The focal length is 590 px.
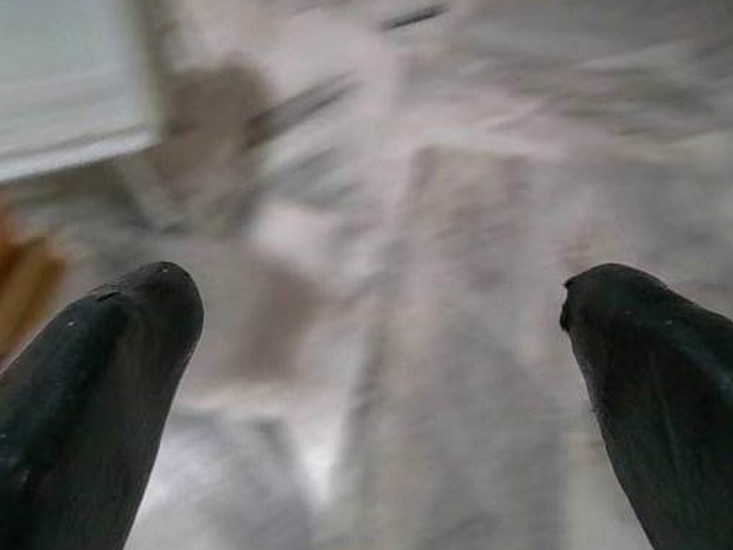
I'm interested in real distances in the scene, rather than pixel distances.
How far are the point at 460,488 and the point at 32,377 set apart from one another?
0.846 m

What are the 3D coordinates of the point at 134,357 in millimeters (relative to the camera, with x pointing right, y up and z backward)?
(-30, -11, -75)

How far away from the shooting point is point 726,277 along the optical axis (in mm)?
1053

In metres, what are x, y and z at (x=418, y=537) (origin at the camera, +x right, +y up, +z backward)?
(0.068, -0.353, -0.806)

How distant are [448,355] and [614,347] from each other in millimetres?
854

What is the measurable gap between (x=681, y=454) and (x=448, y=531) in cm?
81.5

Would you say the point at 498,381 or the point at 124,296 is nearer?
the point at 124,296

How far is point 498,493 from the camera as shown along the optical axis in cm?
84.5

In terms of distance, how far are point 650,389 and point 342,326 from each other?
0.874m

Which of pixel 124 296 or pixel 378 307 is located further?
pixel 378 307

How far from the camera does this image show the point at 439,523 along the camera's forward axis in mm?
818

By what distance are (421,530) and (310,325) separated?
33.8cm

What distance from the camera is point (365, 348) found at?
3.037 ft

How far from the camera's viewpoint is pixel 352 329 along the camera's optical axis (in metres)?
0.944

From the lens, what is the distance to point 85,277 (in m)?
0.972

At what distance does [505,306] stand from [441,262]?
0.131 metres

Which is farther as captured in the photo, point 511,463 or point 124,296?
point 511,463

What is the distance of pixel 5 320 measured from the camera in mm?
870

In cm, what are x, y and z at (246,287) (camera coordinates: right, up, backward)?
(-20.1, -2.1, -97.7)

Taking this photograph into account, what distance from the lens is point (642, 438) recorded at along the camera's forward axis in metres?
0.082

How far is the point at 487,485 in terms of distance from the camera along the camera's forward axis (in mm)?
847
